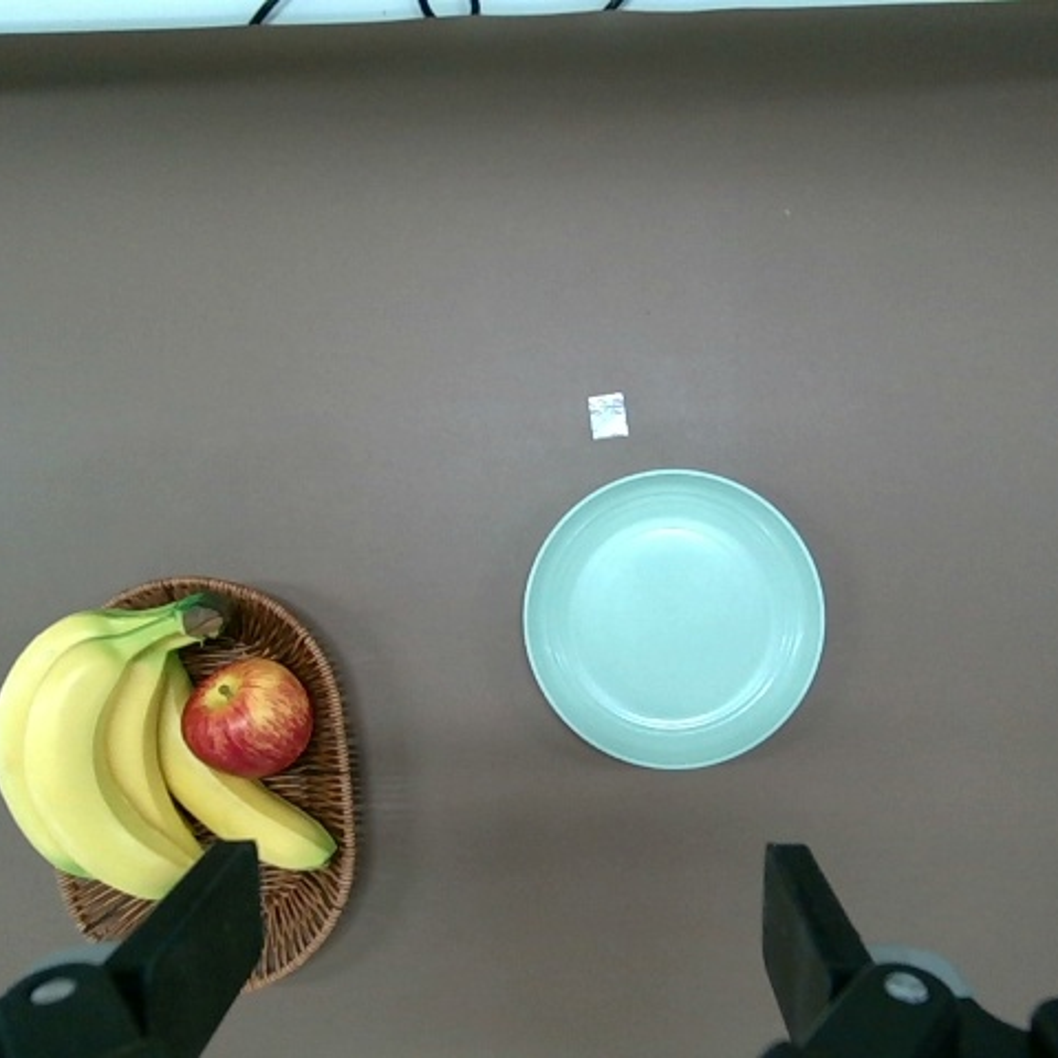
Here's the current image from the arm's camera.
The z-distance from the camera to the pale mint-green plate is 580 mm.
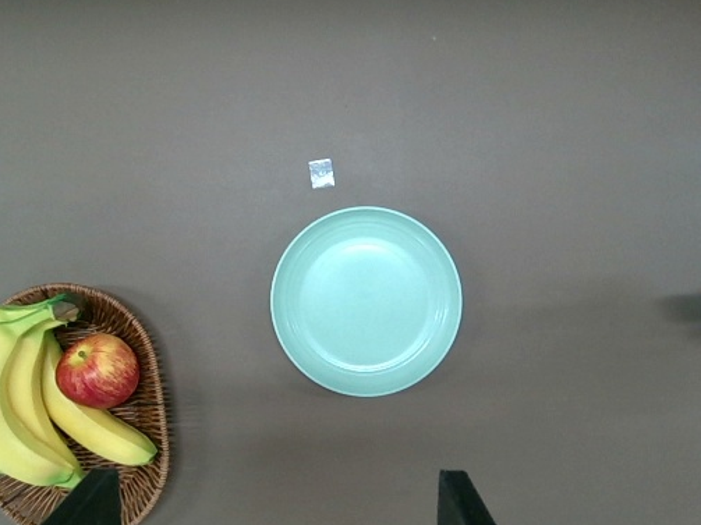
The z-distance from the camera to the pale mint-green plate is 576 mm.
